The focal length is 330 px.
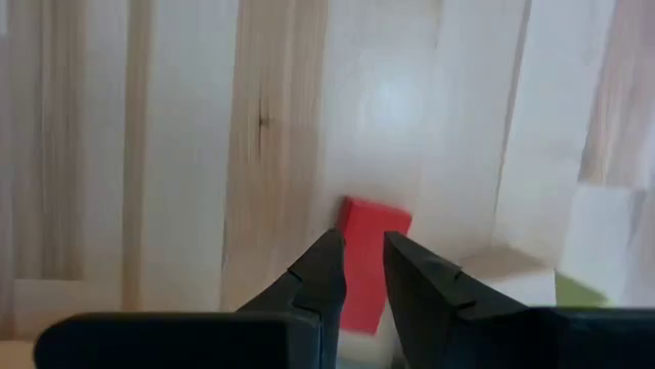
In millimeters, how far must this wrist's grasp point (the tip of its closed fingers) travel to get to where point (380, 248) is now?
42

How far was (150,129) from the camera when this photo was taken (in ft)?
0.464

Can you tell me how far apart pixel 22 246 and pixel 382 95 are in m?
0.171

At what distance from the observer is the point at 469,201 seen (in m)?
0.166

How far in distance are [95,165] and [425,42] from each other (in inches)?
6.10

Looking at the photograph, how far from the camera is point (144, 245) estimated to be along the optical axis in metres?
0.148

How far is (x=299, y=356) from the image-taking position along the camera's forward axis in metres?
0.044

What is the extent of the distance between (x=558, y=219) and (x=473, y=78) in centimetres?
8.9

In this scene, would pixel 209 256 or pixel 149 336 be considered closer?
pixel 149 336

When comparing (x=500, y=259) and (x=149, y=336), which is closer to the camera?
(x=149, y=336)

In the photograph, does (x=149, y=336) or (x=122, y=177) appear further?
(x=122, y=177)

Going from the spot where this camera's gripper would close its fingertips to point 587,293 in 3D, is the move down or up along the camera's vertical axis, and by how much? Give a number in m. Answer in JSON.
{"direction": "down", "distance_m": 0.032}

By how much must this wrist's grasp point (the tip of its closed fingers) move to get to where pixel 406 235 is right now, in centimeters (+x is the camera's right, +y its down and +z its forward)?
(2.3, 0.3, 4.3)

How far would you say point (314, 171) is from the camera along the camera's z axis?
6.03 inches

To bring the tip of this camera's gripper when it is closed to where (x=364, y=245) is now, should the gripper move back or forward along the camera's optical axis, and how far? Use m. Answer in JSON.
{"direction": "forward", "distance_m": 0.038}

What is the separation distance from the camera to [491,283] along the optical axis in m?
0.143

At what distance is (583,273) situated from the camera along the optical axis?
18.1cm

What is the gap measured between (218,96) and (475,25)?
121mm

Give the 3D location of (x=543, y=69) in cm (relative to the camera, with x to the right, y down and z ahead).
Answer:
(10.3, -5.8, 16.0)

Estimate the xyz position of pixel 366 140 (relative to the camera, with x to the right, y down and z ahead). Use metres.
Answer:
(0.016, -0.022, 0.154)

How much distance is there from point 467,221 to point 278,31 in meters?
0.127

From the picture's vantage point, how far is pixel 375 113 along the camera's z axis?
153mm

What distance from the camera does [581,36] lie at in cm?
16.0

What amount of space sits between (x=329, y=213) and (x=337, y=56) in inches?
2.80

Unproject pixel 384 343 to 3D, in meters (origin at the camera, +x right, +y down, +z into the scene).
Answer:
(0.027, 0.081, 0.172)
